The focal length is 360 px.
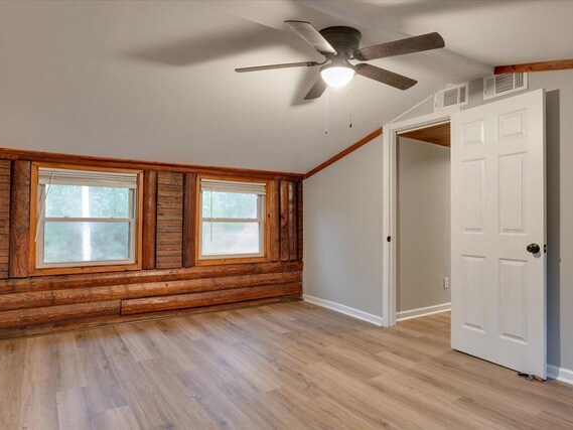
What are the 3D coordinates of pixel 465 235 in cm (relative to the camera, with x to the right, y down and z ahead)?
(156, 17, 313)

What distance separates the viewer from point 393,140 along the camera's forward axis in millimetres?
3965

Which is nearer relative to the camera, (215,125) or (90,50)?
(90,50)

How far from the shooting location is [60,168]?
12.5ft

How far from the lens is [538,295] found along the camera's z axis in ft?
8.64

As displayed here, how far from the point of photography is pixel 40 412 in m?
2.18

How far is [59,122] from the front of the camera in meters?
3.20

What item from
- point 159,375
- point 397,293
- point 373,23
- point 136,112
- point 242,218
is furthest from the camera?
point 242,218

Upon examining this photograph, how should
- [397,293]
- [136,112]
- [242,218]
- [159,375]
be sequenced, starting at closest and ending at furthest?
[159,375], [136,112], [397,293], [242,218]

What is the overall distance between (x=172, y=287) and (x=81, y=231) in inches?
46.5

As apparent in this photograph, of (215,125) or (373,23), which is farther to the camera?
(215,125)

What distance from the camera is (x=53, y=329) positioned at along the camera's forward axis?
3.72m

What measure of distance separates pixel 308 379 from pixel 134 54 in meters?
2.62

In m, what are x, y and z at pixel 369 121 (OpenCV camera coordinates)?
(0.90, -1.02, 3.92)

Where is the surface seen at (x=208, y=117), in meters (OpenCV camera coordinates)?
(-0.74, -0.94, 3.47)

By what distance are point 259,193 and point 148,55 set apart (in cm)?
269

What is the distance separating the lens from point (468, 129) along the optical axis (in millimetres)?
3113

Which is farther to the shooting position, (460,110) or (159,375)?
(460,110)

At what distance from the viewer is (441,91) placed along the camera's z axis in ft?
11.3

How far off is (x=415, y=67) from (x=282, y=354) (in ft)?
8.79

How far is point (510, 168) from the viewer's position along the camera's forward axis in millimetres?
2813

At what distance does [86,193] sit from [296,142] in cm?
243

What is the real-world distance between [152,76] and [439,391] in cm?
309
